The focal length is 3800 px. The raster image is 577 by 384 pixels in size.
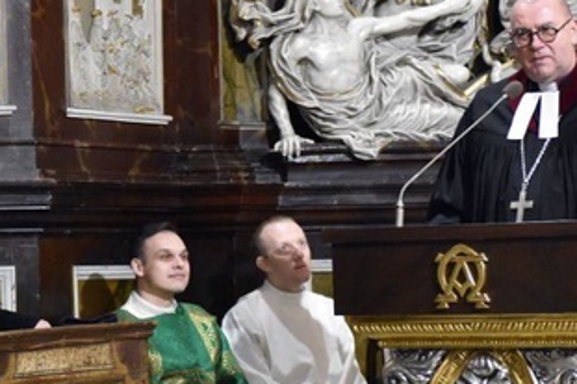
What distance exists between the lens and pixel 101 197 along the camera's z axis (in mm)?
14102

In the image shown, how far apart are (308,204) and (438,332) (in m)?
6.43

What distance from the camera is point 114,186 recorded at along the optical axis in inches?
557

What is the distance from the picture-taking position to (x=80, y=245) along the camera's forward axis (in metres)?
14.1

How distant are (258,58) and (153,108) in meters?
0.53

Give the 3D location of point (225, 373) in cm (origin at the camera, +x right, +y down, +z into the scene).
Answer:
(-22, 63, 1312)

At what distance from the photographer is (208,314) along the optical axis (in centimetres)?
1335

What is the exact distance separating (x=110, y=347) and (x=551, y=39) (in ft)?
5.03

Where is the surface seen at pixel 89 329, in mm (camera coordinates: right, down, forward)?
(-538, 372, 10276)

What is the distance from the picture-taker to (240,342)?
1348 centimetres

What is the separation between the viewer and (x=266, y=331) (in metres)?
13.5

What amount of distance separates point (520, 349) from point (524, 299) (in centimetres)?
16

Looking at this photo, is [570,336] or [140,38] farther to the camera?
[140,38]

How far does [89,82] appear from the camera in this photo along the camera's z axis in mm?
14303

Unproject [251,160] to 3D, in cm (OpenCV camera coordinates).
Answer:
(-15, -12, 1489)

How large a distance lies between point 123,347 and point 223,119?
14.7 feet

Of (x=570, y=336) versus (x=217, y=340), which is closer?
(x=570, y=336)

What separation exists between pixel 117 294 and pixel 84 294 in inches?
9.9

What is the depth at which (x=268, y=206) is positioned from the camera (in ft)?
48.3

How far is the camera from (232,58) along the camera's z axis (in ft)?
49.3
